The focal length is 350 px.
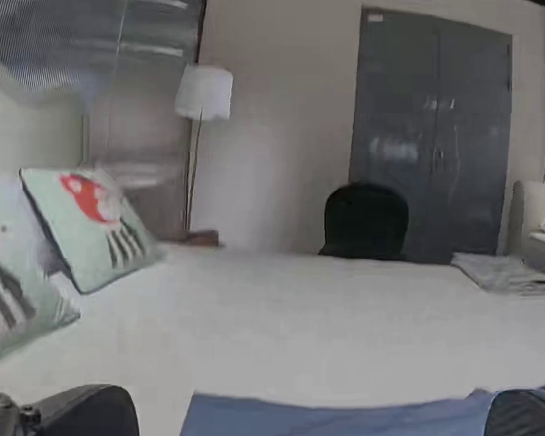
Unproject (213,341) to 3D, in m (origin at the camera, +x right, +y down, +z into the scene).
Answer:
(-0.118, 0.240, 0.646)

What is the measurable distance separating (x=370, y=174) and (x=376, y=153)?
0.179m

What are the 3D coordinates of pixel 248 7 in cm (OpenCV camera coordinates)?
(-25.9, -184.6, 269.6)

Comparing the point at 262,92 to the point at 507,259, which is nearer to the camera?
the point at 507,259

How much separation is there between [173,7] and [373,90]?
171.6cm

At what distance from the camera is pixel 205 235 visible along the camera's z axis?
1.970 m

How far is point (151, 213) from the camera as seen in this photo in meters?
2.278

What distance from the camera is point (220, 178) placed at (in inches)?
112.61

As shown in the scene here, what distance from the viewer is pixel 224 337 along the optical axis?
0.668 meters

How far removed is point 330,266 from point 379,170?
1.785 metres

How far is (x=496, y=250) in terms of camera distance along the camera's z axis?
2717mm

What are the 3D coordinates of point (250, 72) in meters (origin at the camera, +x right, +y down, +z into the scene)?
(-0.205, -1.221, 2.759)

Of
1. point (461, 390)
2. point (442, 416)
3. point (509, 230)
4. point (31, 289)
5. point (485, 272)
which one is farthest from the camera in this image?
point (509, 230)

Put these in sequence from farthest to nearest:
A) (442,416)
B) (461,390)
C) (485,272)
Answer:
(485,272) > (461,390) > (442,416)

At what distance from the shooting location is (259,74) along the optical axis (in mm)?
2754

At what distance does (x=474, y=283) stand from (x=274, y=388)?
860 mm

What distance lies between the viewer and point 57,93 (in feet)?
3.995

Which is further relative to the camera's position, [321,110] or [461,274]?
[321,110]

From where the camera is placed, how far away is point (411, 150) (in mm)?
2700

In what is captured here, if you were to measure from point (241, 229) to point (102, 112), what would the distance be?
154.4 cm

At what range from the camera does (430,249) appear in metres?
2.800

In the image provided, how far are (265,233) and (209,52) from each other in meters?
1.644

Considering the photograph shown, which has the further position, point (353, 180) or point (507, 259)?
point (353, 180)
